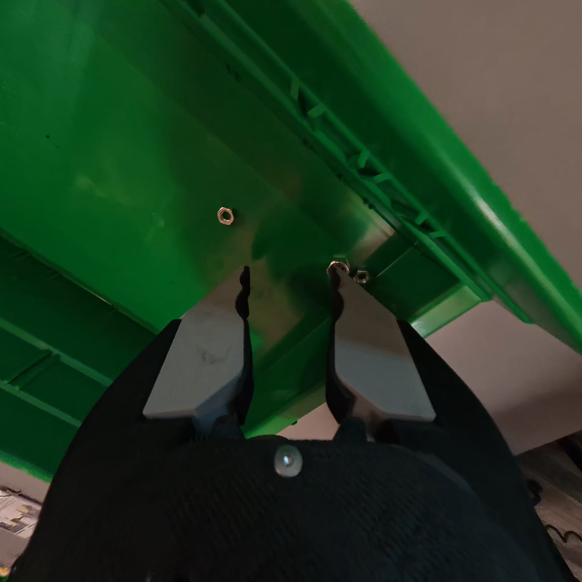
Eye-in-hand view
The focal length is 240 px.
Give me the depth of the spot at pixel (69, 102).
A. 44.3 centimetres
B. 13.1 centimetres
C. 24.1 centimetres
D. 81.3 centimetres

B

How far is the spot at pixel (524, 458) from me, looking through this camera?
A. 130.9 centimetres
B. 204.7 centimetres

A

The spot at pixel (482, 30) or the spot at pixel (151, 393): which one is farther away from the camera?
A. the spot at pixel (482, 30)
B. the spot at pixel (151, 393)

A

what is distance of the spot at pixel (447, 224) to the camera
A. 6.2 centimetres
B. 2.9 centimetres

A

Can you measure the spot at pixel (524, 458) to the spot at pixel (151, 393)?
A. 889.8 centimetres
B. 199.0 centimetres
C. 1881.6 centimetres
D. 420.7 centimetres

B

Which one is deeper in the image, the spot at pixel (242, 280) or the spot at pixel (275, 294)?
A. the spot at pixel (275, 294)
B. the spot at pixel (242, 280)

A

Please compute the straight-line distance between the spot at pixel (482, 30) and the spot at pixel (69, 102).
A. 20.2 centimetres
B. 44.4 centimetres
C. 97.5 centimetres

A

